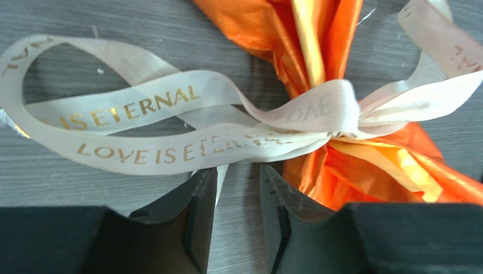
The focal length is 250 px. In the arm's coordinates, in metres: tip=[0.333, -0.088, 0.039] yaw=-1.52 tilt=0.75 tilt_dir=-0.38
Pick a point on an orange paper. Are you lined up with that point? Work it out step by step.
Orange paper: pixel (295, 32)
Spot straight below the gripper: (223, 156)
Gap right in the image ≈ 0.018 m
Gap up in the image ≈ 0.072 m
Image right, in the arm's axes = (cos(yaw), sin(yaw)) = (cos(-1.52), sin(-1.52)) = (0.051, -0.999)
Image up, in the arm's axes = (-sin(yaw), cos(yaw)) = (0.999, 0.051)
Move = gap right × image right + gap up × image up = 0.018 × (0.051, -0.999) + 0.072 × (0.999, 0.051) = (0.073, -0.014) m
Goal = tip + move = (0.333, -0.088) + (0.073, -0.014) = (0.406, -0.102) m
Length of the move = √(0.073² + (-0.014)²) = 0.074 m
Lined up (within 0.02 m)? 0.074 ≥ 0.02, so no
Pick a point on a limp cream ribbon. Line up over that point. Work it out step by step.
Limp cream ribbon: pixel (277, 134)
Spot straight below the gripper: (223, 156)
Gap right in the image ≈ 0.014 m
Gap up in the image ≈ 0.023 m
Image right, in the arm's axes = (cos(yaw), sin(yaw)) = (cos(-1.52), sin(-1.52)) = (0.051, -0.999)
Image up, in the arm's axes = (-sin(yaw), cos(yaw)) = (0.999, 0.051)
Move = gap right × image right + gap up × image up = 0.014 × (0.051, -0.999) + 0.023 × (0.999, 0.051) = (0.024, -0.013) m
Goal = tip + move = (0.333, -0.088) + (0.024, -0.013) = (0.357, -0.101) m
Length of the move = √(0.024² + (-0.013)²) = 0.027 m
Lined up before the move (within 0.02 m)? 0.027 ≥ 0.02, so no
